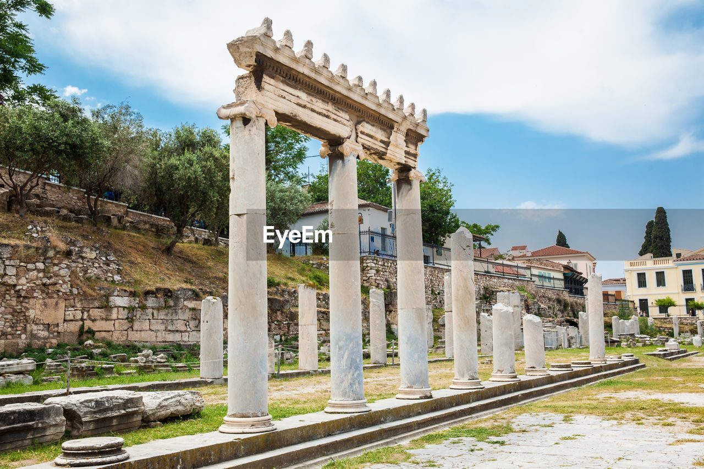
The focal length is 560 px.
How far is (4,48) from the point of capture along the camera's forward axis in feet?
43.5

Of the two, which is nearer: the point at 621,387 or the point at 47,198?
the point at 621,387

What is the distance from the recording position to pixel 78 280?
749 inches

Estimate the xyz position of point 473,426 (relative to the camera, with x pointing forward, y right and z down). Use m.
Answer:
(9.41, 2.04, 3.22)

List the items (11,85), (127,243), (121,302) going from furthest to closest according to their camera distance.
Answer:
(127,243) → (121,302) → (11,85)

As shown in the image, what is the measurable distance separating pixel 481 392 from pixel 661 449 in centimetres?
449

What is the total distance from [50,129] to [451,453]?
18.6m

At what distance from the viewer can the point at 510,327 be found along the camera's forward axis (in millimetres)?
14117

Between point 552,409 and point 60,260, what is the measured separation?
16.1 meters

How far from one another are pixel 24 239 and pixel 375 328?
12527 millimetres

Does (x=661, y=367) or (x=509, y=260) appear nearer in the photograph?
(x=661, y=367)

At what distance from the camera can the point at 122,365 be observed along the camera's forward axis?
16.8 meters

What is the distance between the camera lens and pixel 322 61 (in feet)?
28.9

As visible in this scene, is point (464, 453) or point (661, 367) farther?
point (661, 367)

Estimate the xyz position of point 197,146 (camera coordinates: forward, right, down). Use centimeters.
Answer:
(2723, -753, -428)

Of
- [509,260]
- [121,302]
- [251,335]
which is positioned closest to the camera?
[251,335]

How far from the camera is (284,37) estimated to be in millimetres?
8109

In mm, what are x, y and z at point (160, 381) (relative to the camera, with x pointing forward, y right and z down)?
(13586, -4650, 3562)

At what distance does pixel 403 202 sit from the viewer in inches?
436

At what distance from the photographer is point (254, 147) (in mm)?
7512

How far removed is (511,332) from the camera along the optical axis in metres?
13.9

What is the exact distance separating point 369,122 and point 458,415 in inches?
218

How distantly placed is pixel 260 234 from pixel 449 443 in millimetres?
4041
